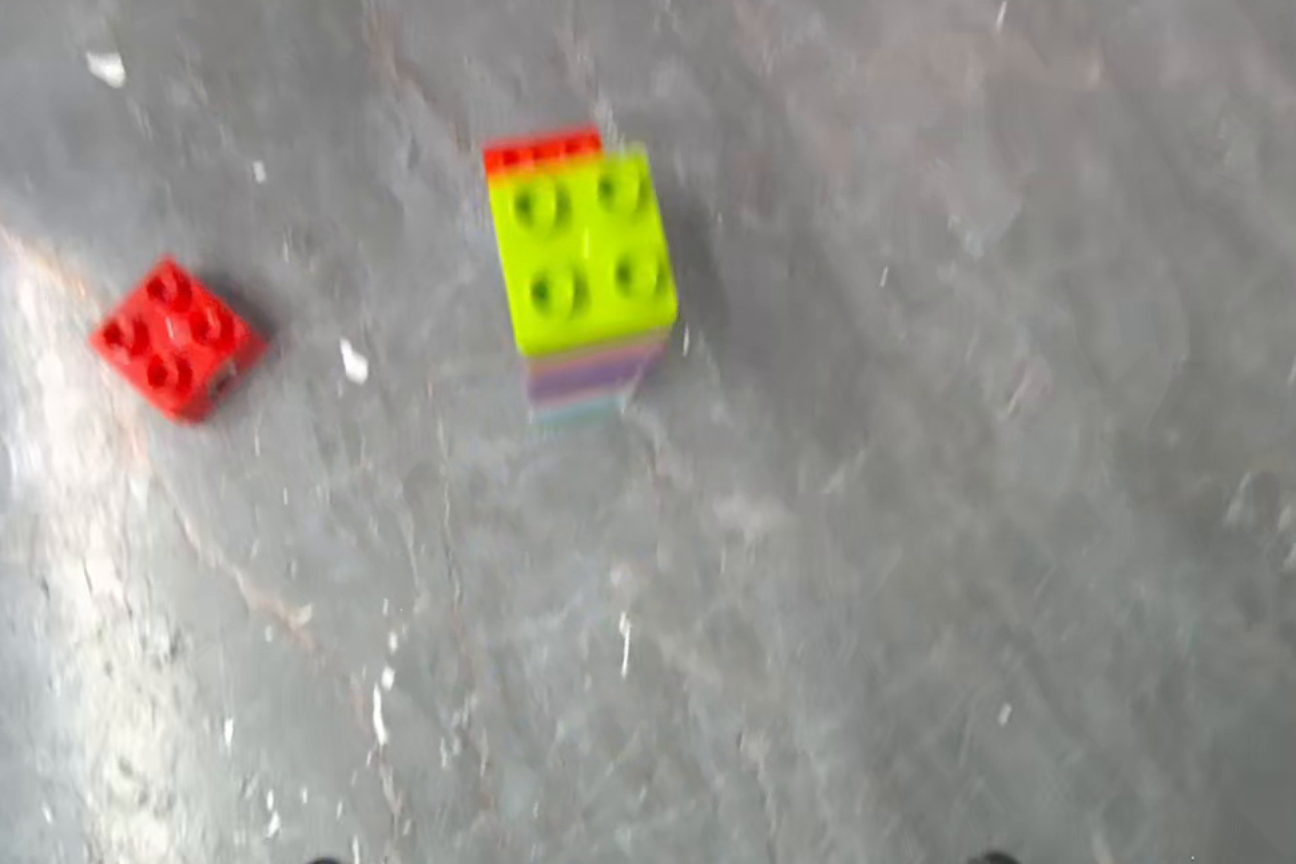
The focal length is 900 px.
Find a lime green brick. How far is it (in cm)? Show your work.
Location: (576, 217)
Opposite edges: (564, 160), (601, 342)
Span in pixels = sqrt((601 - 564)^2 + (342 - 160)^2) = 186 px
Real span: about 3.4 cm
Depth = focal length * real span / span in pixels = 900 * 3.4 / 186 = 16.5 cm
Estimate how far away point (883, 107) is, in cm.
31.6
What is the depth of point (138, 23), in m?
0.286
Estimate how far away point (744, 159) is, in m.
0.306
